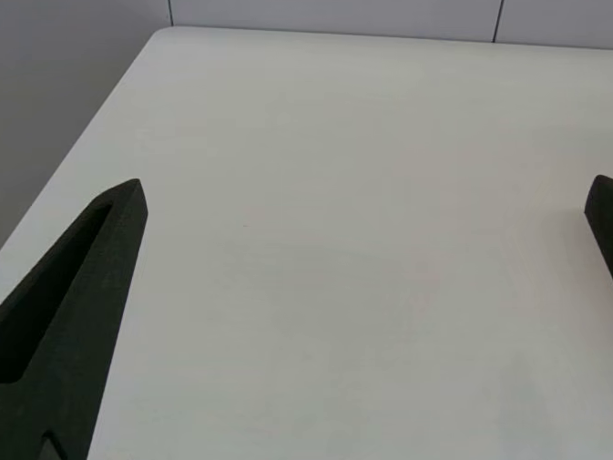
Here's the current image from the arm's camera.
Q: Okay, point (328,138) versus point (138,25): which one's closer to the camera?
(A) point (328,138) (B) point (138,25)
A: A
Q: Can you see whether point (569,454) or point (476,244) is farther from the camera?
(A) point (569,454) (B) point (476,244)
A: B
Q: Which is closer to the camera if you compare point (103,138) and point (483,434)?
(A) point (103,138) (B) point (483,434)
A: B
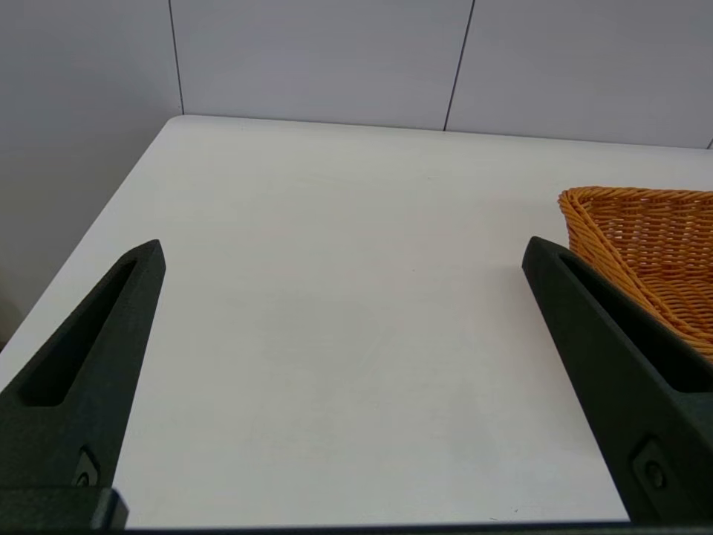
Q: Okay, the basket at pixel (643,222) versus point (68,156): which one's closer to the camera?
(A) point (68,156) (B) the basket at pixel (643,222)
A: B
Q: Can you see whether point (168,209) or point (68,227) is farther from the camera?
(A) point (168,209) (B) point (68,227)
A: B
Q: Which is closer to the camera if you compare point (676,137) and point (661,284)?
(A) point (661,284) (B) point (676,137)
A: A
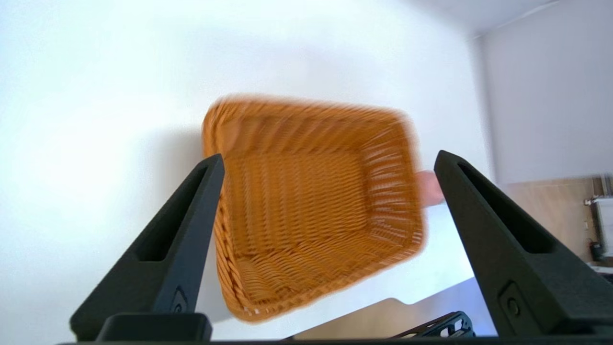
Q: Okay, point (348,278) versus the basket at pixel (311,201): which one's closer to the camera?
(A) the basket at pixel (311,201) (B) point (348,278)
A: B
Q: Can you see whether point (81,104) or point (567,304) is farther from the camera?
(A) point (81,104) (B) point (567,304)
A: A
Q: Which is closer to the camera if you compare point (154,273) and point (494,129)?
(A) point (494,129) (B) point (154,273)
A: B
